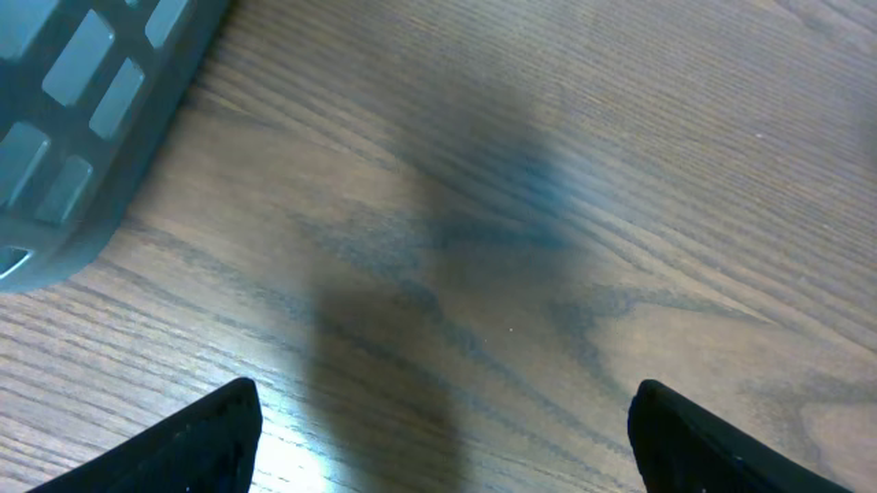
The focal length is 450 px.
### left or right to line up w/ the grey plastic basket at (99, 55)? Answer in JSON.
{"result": "left"}

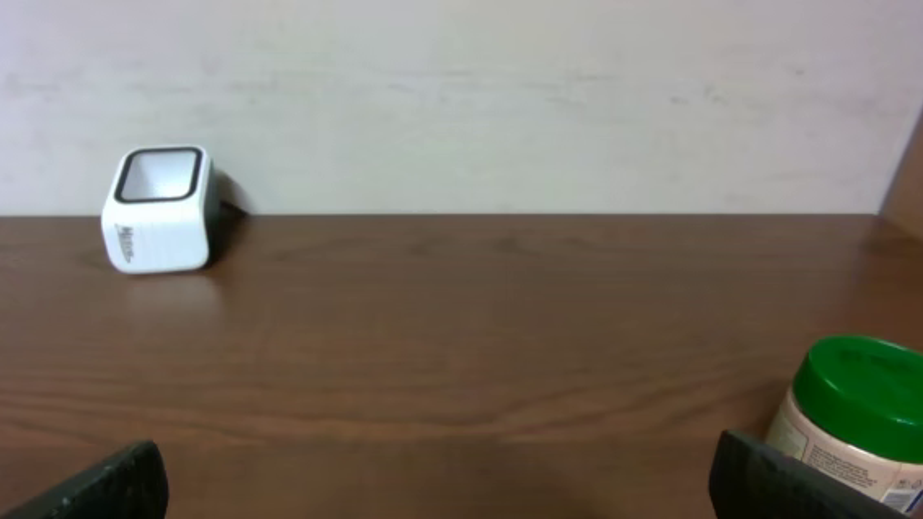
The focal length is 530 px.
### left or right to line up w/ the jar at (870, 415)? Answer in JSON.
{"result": "right"}

